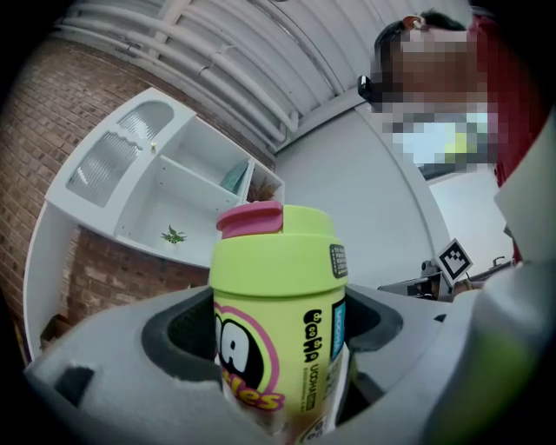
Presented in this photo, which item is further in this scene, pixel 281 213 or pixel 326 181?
pixel 326 181

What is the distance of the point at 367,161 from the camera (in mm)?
779

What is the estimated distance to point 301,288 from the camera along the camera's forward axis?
0.060 meters

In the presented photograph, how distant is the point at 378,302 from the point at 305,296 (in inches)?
2.08

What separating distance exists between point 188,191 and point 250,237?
2.168 feet

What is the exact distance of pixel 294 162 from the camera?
1325mm

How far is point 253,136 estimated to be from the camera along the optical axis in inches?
51.34

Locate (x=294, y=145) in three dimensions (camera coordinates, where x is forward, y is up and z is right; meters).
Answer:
(1.460, 0.920, 0.197)

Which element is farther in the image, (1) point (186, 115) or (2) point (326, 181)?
(2) point (326, 181)

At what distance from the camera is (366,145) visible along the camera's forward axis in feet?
2.679

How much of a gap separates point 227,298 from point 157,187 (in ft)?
2.466

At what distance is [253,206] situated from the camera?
77 mm

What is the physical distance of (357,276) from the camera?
59.6 centimetres

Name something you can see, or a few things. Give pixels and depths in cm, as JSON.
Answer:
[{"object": "cup", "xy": [278, 322], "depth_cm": 5.7}]

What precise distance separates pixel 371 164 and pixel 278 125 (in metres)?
1.069

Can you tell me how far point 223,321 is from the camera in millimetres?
68

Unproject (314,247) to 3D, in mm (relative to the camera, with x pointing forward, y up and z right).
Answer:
(69, -14, 19)

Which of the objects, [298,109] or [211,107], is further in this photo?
[298,109]
